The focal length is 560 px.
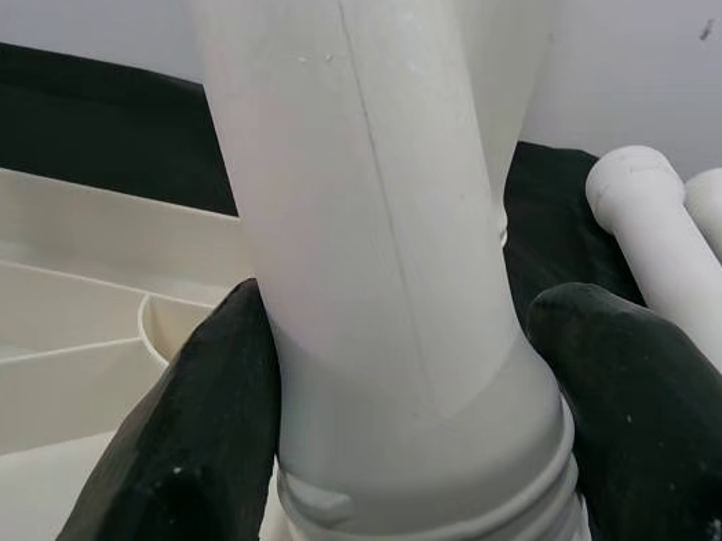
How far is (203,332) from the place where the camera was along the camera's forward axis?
2.91 inches

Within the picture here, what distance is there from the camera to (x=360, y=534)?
0.234 feet

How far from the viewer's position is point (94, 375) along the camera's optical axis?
0.151 meters

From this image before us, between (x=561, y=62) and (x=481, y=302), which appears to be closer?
(x=481, y=302)

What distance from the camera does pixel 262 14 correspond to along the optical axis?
6.6 cm

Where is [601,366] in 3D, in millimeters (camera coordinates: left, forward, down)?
(-30, 69, 12)

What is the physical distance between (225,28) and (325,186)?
2.3 cm

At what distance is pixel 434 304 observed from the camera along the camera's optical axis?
0.072m

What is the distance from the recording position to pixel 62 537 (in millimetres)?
59

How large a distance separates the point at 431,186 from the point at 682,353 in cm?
3.5

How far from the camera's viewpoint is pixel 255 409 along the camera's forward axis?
2.75 inches

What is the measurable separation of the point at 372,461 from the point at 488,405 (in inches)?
0.64

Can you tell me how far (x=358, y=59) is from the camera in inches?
2.62

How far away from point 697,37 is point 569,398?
1.151 feet

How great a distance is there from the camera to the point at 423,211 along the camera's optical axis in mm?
70

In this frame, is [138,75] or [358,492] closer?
[358,492]

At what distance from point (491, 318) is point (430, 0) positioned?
0.137ft

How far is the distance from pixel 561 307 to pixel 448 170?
1.01 inches

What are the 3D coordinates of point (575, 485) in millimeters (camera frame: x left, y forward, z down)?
(-29, 75, 29)

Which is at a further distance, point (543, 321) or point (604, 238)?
point (604, 238)

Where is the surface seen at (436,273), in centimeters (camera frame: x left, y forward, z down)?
(-1.0, 7.1, 0.0)
